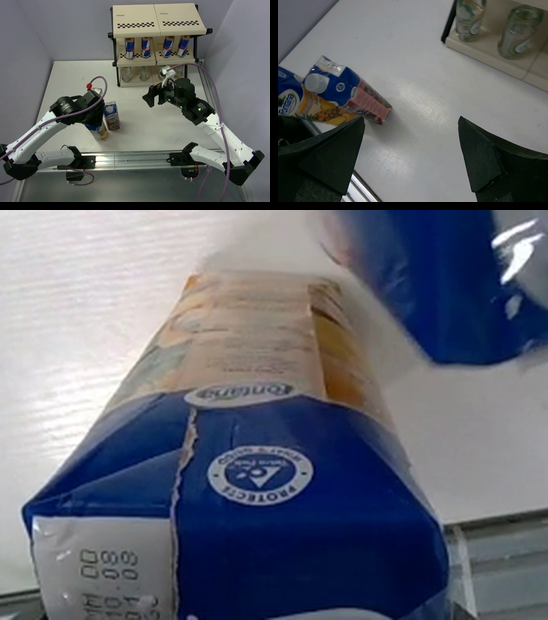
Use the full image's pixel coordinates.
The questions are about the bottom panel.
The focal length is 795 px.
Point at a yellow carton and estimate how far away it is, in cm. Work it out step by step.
Position in the image: (237, 548)
Edges: (33, 557), (447, 557)
Apparent size = 447 - 33 = 414 px
True size ≈ 5.9 cm
Depth = focal length * true size / apparent size = 795 * 5.9 / 414 = 11.3 cm
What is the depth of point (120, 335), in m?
0.343
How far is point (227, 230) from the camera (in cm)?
32.7
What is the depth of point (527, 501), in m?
0.375
